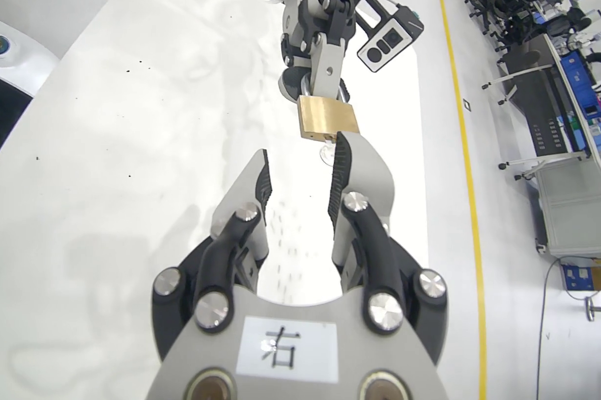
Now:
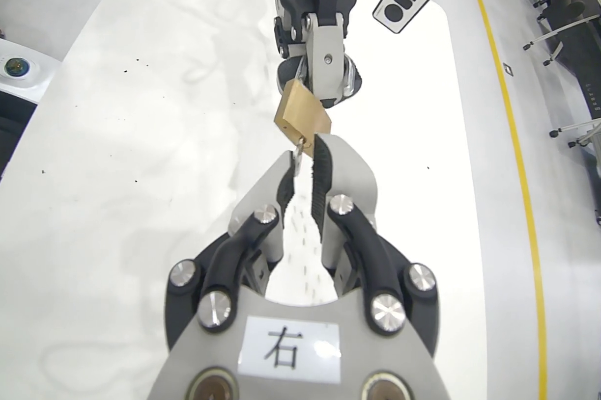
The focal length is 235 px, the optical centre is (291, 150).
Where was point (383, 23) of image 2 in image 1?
[364, 62]
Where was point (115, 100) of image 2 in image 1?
[116, 97]
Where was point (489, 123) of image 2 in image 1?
[447, 152]
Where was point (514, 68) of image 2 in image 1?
[472, 105]
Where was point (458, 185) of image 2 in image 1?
[414, 204]
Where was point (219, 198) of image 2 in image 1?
[208, 198]
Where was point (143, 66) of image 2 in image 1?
[145, 68]
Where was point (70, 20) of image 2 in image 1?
[53, 1]
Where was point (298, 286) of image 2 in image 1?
[272, 284]
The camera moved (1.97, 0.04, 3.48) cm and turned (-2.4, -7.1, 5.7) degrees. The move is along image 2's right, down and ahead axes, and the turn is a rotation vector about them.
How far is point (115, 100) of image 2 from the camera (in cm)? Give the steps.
Same point in image 1: (116, 97)
Lens distortion: too large to triangulate
Depth by eye ≈ 25.8 cm
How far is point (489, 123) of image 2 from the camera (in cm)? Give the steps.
Same point in image 1: (447, 152)
Lens distortion: too large to triangulate
Depth by eye ≈ 166.5 cm
